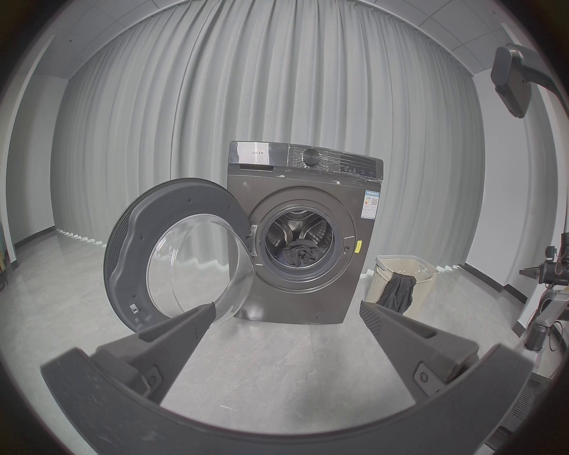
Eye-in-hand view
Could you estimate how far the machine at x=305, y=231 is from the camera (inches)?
approx. 34.9 in

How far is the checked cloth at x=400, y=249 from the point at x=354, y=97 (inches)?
I'd need a view that shows the checked cloth, and this one doesn't.

